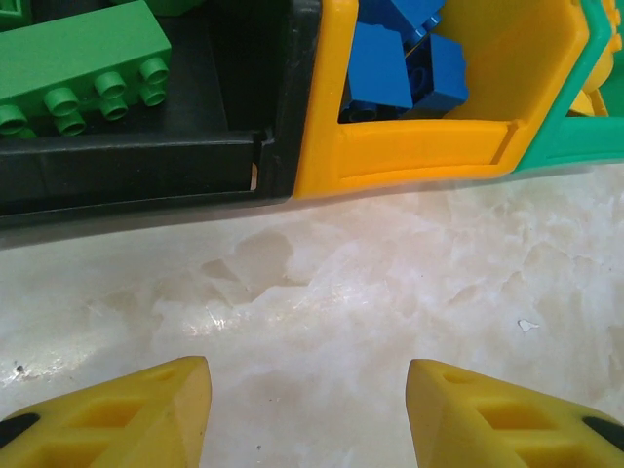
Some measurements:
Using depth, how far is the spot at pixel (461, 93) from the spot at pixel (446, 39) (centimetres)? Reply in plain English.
About 2.8 centimetres apart.
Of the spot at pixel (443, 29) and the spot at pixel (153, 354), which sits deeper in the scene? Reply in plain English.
I'd go with the spot at pixel (443, 29).
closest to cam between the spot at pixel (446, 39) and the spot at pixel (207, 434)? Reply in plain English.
Looks like the spot at pixel (207, 434).
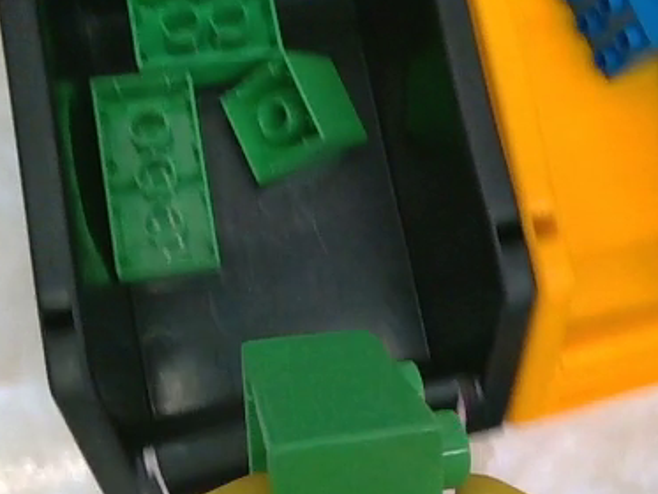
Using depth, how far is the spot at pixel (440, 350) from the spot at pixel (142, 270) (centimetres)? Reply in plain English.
About 10.1 centimetres apart.
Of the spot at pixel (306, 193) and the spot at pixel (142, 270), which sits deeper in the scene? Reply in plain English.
I'd go with the spot at pixel (306, 193).
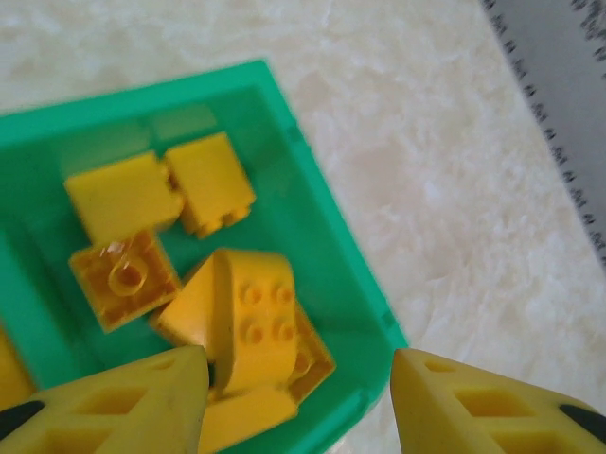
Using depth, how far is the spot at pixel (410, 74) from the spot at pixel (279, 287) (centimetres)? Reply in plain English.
About 23.7 centimetres apart.
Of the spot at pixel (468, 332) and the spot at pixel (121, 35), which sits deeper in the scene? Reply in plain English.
I'd go with the spot at pixel (468, 332).
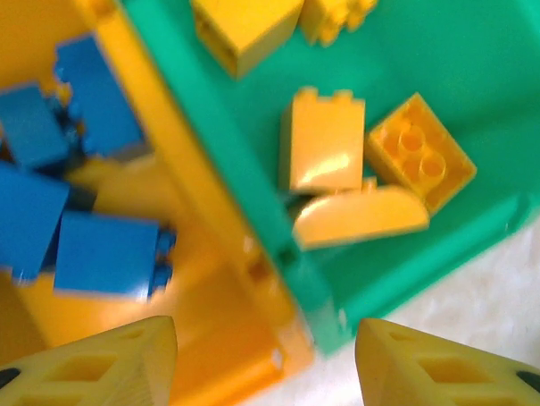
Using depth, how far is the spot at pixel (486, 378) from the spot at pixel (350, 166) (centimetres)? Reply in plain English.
About 9.9 centimetres apart.
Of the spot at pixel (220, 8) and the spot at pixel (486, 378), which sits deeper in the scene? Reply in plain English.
I'd go with the spot at pixel (220, 8).
